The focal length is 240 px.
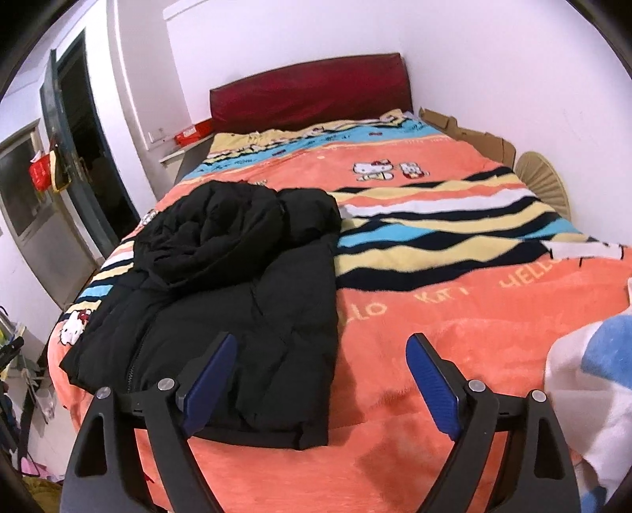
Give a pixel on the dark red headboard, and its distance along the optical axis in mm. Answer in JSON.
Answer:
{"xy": [312, 91], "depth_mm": 1305}

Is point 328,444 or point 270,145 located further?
point 270,145

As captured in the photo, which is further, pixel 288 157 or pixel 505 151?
pixel 288 157

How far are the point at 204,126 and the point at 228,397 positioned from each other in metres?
1.864

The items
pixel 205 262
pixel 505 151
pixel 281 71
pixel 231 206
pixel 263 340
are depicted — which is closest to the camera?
pixel 263 340

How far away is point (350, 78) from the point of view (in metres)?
1.237

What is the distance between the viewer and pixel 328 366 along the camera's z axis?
0.665 feet

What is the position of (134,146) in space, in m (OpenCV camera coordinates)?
(-1.166, -0.769, 1.034)

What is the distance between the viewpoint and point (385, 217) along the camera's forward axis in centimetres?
47.2

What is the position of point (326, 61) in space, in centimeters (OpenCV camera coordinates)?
(3.4, -139.6, 117.8)

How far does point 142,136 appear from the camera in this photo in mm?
1063

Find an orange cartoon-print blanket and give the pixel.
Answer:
[454, 355]

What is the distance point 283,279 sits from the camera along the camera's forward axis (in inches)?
11.82

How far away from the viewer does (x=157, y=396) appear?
0.059 m

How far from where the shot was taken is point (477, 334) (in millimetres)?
207

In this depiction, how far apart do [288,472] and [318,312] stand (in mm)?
157

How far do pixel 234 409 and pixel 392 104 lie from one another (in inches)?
70.30

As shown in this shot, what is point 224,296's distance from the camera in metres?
0.280

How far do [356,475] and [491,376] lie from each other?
151 mm

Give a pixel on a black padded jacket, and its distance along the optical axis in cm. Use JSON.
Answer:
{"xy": [237, 300], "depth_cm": 26.6}
